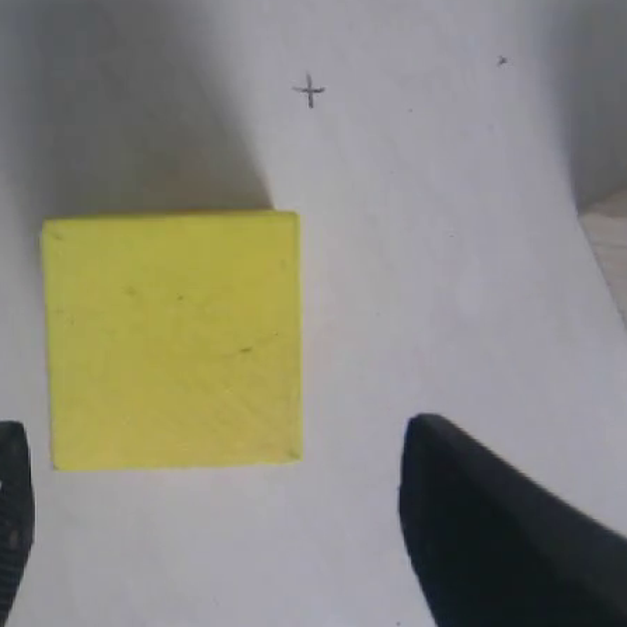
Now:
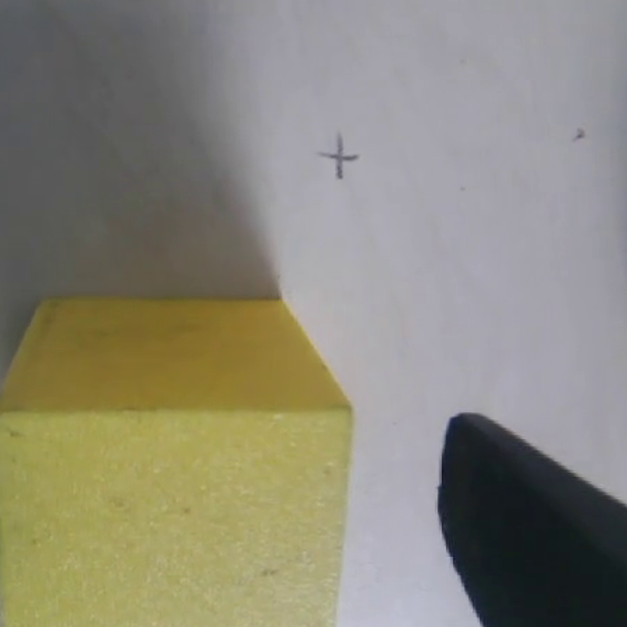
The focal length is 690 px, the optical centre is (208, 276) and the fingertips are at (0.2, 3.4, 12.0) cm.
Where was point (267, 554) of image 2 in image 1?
[243, 335]
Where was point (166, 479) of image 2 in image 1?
[166, 272]
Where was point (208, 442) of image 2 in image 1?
[196, 242]
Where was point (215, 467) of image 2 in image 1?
[201, 263]
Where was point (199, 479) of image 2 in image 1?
[190, 272]
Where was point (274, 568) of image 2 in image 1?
[249, 347]
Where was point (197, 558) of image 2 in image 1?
[190, 338]
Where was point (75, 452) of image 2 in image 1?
[101, 252]
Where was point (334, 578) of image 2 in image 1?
[296, 356]
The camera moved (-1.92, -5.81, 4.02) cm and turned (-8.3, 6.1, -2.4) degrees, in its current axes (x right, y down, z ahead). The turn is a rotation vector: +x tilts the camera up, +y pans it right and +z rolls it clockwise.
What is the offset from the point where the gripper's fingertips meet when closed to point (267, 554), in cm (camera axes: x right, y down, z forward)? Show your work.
In image 1: (243, 335)
Lens distortion: small
Corrected for the turn = (243, 335) rotated by (8.3, -6.1, 2.4) degrees = (169, 235)
Disparity in y = 235 - 554 = -319 px
Pixels from centre = 235 - 276 = -41 px
Depth = (focal length × move down - pixels from centre × move ahead) / disparity = (690 × (-5.81) - (-41) × 4.02) / (-319) = (-4008.9 - (-164.82)) / (-319) = -3844.08 / (-319) = 12.1 cm
Right of the camera = (x - centre x) × depth / focal length = (267 - 208) × 12.1 / 690 = 1.0 cm
Down from the camera = (y - centre y) × depth / focal length = (554 - 276) × 12.1 / 690 = 4.9 cm
From the fingertips = (right, down, depth) - fingertips = (1.0, 4.9, 12.1) - (0.2, 3.4, 12.0) = (0.8, 1.5, 0.1) cm
Is that point where the fingertips would close? maybe
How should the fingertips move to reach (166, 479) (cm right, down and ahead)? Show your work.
In image 1: (166, 272)
Lens distortion: small
Corrected for the turn = (166, 272) rotated by (8.3, -6.1, 2.4) degrees = (93, 167)
Disparity in y = 167 - 479 = -312 px
Pixels from centre = 167 - 276 = -109 px
Depth = (focal length × move down - pixels from centre × move ahead) / disparity = (690 × (-5.81) - (-109) × 4.02) / (-312) = (-4008.9 - (-438.18)) / (-312) = -3570.72 / (-312) = 11.4 cm
Right of the camera = (x - centre x) × depth / focal length = (166 - 208) × 11.4 / 690 = -0.7 cm
Down from the camera = (y - centre y) × depth / focal length = (479 - 276) × 11.4 / 690 = 3.4 cm
From the fingertips = (right, down, depth) - fingertips = (-0.7, 3.4, 11.4) - (0.2, 3.4, 12.0) = (-0.9, 0.0, -0.6) cm
Is that point where the fingertips would close? yes
